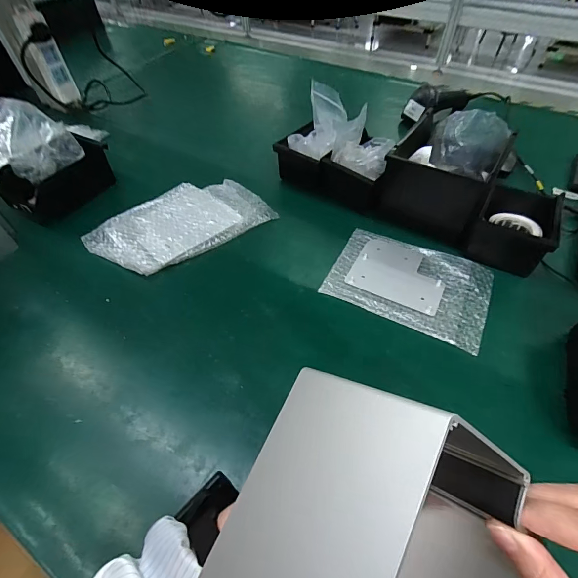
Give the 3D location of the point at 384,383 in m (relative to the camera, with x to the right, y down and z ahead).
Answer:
(0.116, 0.115, 0.414)

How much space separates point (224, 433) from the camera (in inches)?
14.95

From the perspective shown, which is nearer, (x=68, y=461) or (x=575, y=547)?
(x=575, y=547)

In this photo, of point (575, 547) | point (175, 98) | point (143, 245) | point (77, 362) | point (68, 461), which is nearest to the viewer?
point (575, 547)

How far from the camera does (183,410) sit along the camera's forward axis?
39.8cm

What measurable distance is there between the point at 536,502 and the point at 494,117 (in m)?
0.545

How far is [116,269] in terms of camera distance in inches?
21.44

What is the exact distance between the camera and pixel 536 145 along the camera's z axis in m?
0.733

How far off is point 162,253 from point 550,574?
0.538m

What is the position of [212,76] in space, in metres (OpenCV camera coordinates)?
(-0.229, -0.636, 1.043)

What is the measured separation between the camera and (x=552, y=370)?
0.412 meters

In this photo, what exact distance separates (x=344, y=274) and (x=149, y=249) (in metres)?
0.311

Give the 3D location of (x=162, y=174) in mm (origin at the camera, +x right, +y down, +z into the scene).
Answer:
(-268, -242, 731)

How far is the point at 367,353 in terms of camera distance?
17.21 inches

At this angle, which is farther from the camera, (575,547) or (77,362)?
(77,362)

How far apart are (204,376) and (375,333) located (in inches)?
8.93

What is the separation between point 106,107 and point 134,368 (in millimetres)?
767

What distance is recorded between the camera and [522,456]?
0.354m

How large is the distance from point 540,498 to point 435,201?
0.488 metres

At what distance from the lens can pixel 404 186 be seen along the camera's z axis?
590mm

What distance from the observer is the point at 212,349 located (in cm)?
44.3

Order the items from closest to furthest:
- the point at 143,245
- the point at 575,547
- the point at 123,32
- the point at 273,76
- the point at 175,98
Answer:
the point at 575,547 < the point at 143,245 < the point at 175,98 < the point at 273,76 < the point at 123,32
